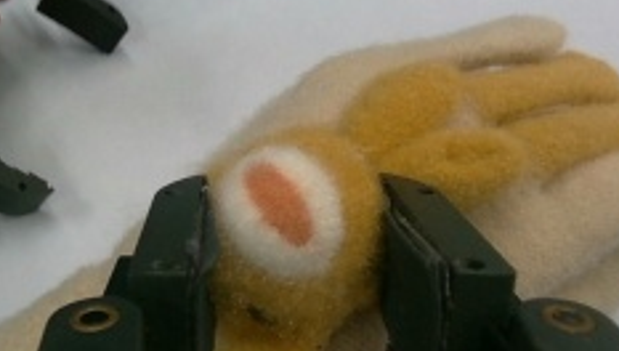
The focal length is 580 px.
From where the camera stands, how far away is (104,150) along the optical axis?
23.8 cm

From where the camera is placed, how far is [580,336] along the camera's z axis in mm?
68

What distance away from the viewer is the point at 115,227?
215 mm

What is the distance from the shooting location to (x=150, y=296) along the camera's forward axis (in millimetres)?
71

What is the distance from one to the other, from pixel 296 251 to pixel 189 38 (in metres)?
0.213

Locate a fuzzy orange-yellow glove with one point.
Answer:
(479,118)

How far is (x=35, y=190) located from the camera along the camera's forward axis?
203mm

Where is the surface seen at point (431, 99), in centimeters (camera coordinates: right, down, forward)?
(2.3, -1.4, 11.3)

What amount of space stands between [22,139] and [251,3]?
0.426ft

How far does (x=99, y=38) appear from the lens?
266 mm

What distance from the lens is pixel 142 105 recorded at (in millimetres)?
253

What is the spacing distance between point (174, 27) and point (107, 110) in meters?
0.059

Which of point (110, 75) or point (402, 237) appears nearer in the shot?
point (402, 237)

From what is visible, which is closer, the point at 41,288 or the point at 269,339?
the point at 269,339

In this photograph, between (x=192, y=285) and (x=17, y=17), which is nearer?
(x=192, y=285)

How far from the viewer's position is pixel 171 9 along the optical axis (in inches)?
11.52

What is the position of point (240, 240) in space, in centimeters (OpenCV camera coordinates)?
(-1.1, 1.0, 9.1)

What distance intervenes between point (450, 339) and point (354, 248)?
0.87 inches
